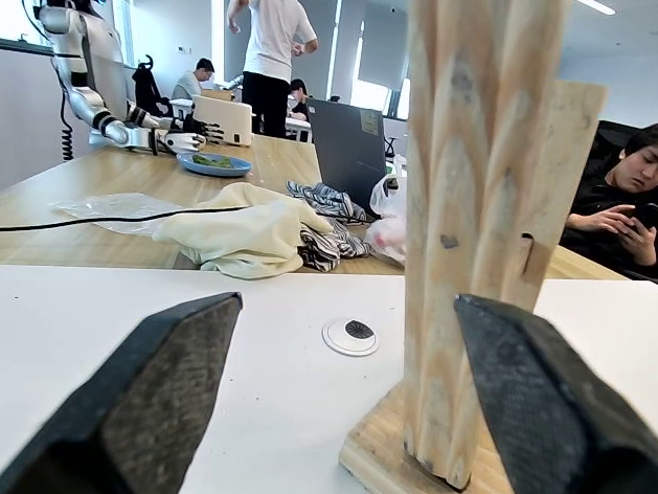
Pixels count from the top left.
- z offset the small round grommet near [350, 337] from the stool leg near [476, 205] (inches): 8
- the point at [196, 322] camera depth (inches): 3
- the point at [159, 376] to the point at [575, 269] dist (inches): 30
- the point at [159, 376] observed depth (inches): 2
